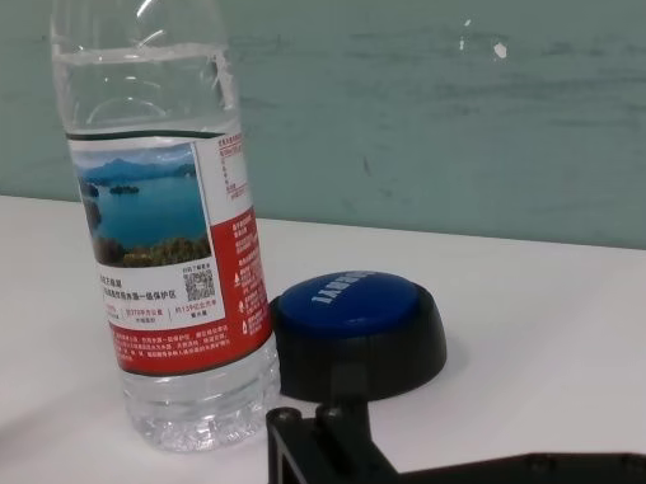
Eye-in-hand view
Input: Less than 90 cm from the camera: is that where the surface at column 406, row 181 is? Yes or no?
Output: yes
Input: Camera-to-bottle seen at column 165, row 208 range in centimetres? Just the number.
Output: 26.8
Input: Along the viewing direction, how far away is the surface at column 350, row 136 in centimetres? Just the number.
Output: 58.1
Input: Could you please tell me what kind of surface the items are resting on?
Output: A plain white tabletop
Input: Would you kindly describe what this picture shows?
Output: A clear plastic bottle with a red and white label stands next to a blue button on a black base, with part of a black gripper in the foreground and a green wall behind.
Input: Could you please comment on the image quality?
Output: The image is a little soft and grainy, but the main items are still easy to make out.
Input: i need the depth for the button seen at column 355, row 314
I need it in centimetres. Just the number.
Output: 33.0
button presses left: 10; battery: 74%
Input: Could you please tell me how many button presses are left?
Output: 10 button presses
